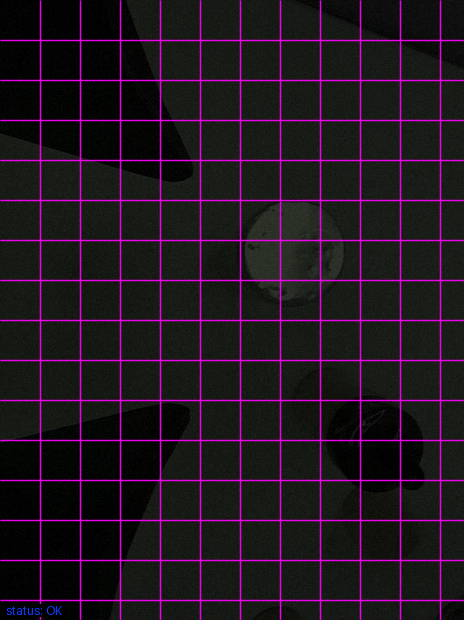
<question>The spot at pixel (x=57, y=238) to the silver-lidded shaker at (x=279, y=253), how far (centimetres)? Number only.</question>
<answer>21.5</answer>
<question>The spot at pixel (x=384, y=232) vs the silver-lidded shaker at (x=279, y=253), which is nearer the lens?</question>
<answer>silver-lidded shaker at (x=279, y=253)</answer>
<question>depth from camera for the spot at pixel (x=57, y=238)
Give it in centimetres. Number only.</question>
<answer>32.1</answer>
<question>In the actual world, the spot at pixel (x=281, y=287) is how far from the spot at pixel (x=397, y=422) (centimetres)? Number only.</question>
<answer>13.2</answer>
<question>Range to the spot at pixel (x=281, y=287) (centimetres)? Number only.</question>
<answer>19.6</answer>
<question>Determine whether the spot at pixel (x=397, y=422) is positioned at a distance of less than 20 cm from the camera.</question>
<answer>no</answer>
